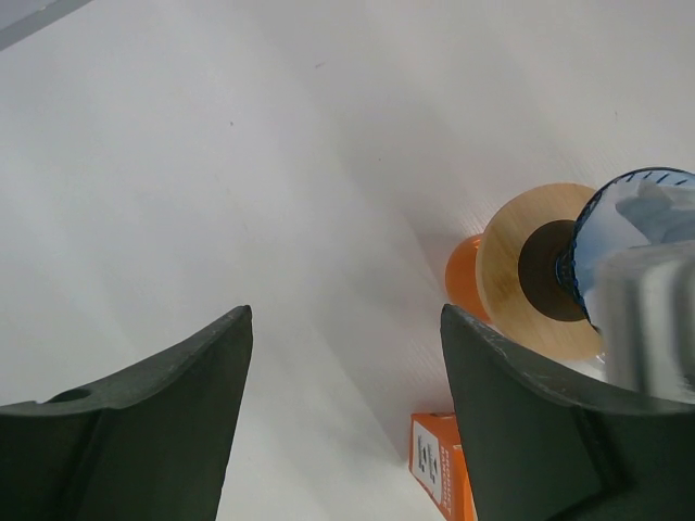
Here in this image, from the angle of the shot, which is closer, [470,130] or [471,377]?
[471,377]

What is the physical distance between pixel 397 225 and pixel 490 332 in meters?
0.309

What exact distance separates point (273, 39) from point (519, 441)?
1.458 ft

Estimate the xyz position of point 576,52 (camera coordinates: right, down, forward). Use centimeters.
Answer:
(23.8, -22.3, 44.5)

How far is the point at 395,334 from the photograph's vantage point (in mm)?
413

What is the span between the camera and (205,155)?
0.413m

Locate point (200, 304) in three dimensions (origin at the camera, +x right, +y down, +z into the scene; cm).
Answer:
(-14.4, 3.9, 40.3)

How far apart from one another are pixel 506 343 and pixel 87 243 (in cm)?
41.4

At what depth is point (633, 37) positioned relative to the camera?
1.476 feet

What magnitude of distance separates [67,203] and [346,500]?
1.273ft

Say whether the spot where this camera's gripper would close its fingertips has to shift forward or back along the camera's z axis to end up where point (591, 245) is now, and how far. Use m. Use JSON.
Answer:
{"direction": "forward", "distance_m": 0.043}

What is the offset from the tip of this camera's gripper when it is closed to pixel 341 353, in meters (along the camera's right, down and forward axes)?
(-0.008, 0.068, 0.259)

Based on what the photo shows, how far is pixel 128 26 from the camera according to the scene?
0.416 m

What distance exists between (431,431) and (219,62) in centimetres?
39.5

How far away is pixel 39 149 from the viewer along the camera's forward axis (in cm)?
40.3

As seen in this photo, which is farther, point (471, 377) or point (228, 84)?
point (228, 84)

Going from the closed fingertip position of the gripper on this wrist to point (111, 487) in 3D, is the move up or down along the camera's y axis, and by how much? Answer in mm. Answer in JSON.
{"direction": "down", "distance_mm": 17}

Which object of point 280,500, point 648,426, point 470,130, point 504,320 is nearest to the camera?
point 648,426

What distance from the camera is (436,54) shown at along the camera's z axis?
1.426 feet

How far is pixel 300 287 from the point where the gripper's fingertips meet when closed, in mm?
265

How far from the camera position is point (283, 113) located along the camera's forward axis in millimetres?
420

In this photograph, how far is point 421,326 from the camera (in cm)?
41.5

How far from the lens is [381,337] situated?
16.21 inches

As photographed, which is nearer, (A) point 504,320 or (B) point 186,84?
(A) point 504,320

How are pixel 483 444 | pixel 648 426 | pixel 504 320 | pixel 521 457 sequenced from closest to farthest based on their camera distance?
1. pixel 648 426
2. pixel 521 457
3. pixel 483 444
4. pixel 504 320

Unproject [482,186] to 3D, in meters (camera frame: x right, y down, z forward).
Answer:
(0.133, -0.078, 0.428)

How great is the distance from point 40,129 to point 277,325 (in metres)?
0.295
